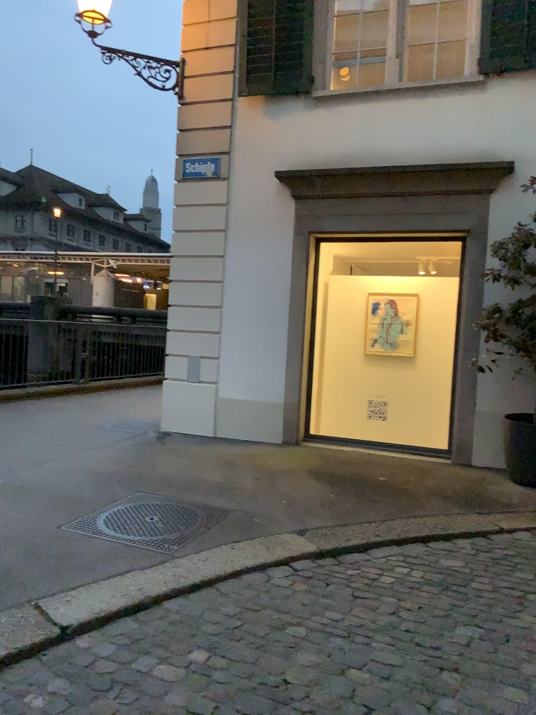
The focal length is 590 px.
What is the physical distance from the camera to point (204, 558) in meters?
3.25

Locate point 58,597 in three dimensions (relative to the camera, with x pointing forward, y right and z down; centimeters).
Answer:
(276, -97, 116)

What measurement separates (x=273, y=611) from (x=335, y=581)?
46 cm

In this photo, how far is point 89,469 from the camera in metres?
4.72

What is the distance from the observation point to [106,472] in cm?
468

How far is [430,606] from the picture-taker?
9.26 feet

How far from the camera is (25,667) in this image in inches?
91.0

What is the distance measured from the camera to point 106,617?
2.64 metres

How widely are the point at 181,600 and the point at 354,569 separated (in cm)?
97

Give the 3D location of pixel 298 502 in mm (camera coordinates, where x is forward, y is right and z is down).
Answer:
(4230, 227, 1093)

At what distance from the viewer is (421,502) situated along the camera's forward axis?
14.3 ft

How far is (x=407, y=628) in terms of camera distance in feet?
8.55

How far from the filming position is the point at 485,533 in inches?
151

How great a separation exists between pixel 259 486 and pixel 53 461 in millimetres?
1728

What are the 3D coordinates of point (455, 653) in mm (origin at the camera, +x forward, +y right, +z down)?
(2414, 767, 1239)
